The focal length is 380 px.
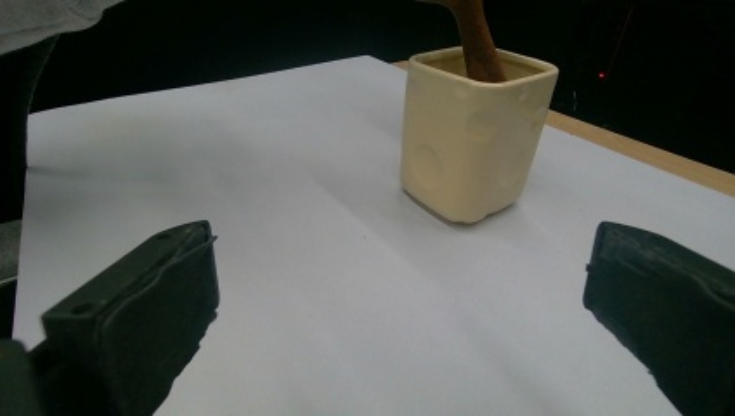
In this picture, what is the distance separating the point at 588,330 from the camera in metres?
0.212

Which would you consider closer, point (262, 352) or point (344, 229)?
point (262, 352)

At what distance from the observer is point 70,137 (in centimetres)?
39.4

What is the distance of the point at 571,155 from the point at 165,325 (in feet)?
1.337

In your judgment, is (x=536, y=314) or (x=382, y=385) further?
(x=536, y=314)

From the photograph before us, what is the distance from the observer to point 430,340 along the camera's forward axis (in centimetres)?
20.5

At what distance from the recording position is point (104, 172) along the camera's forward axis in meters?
0.341

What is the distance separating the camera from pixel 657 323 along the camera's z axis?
6.7 centimetres

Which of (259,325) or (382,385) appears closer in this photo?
(382,385)

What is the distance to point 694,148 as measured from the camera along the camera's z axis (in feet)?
4.492

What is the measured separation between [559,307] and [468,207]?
0.086 m

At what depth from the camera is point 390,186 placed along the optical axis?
1.087 feet

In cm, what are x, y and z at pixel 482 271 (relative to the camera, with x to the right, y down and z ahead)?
(7.6, 4.2, 24.8)

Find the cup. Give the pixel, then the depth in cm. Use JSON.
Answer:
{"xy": [472, 144], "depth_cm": 24.0}

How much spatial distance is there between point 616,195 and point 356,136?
9.94 inches

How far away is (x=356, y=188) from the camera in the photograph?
327 mm

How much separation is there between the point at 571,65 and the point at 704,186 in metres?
1.457

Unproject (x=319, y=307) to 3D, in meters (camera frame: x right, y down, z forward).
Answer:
(-0.028, 0.059, 0.224)
